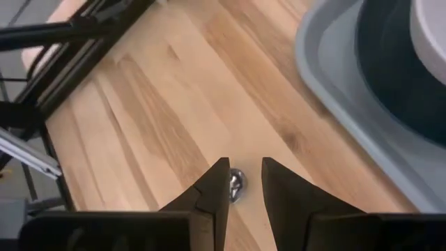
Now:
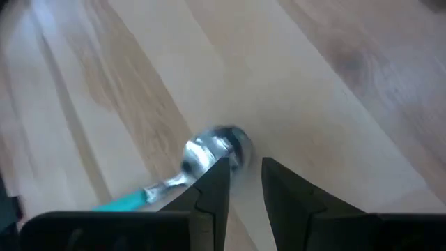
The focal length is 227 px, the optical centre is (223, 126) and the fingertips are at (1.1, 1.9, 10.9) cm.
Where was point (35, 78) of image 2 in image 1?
[103, 134]
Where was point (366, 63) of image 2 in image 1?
[297, 139]
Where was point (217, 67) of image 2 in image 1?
[225, 136]
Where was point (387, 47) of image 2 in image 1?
[305, 132]
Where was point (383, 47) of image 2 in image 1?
[304, 132]
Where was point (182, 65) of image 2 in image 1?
[207, 134]
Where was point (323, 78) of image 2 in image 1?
[279, 145]
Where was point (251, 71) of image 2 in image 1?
[243, 138]
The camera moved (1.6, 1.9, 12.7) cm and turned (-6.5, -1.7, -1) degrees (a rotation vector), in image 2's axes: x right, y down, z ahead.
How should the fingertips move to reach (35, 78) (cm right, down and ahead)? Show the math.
Match in image 1: (103, 134)
Lens distortion: small
Without the rotation = (103, 134) rotated by (6.5, 1.7, 1) degrees = (111, 106)
Shift in x = 111 − 35 = 76 px
Pixels from centre = 111 − 223 = -112 px
Depth = (focal length × move right − pixels from centre × move ahead) ÷ shift = (227 × 1.6 − (-112) × 12.7) ÷ 76 = (363.2 − (-1422.4)) ÷ 76 = 1785.6 ÷ 76 = 23.5 cm
Right of the camera ≈ -19.7 cm
Down from the camera ≈ -5.1 cm
From the fingertips = (right, down, depth) − fingertips = (-19.7, -5.1, 23.5) − (1.1, 1.9, 10.9) = (-20.8, -7.0, 12.6) cm
Is that point where the fingertips would close? no
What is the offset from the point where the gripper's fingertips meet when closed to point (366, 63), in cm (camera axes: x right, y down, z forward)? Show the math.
Match in image 1: (297, 139)
Lens distortion: small
Without the rotation = (297, 139) rotated by (6.5, 1.7, 1) degrees = (304, 115)
Shift in x = 304 − 366 = -62 px
Pixels from centre = 304 − 223 = 81 px
Depth = (focal length × move right − pixels from centre × move ahead) ÷ shift = (227 × 1.6 − 81 × 12.7) ÷ (-62) = (363.2 − 1028.7) ÷ (-62) = -665.5 ÷ (-62) = 10.7 cm
Right of the camera = (x − centre x) × depth ÷ focal length = (366 − 223) × 10.7 ÷ 227 = 6.7 cm
Down from the camera = (y − centre y) × depth ÷ focal length = (63 − 126) × 10.7 ÷ 227 = -3.0 cm
From the fingertips = (right, down, depth) − fingertips = (6.7, -3.0, 10.7) − (1.1, 1.9, 10.9) = (5.6, -4.9, -0.2) cm
Is that point where the fingertips would close? no
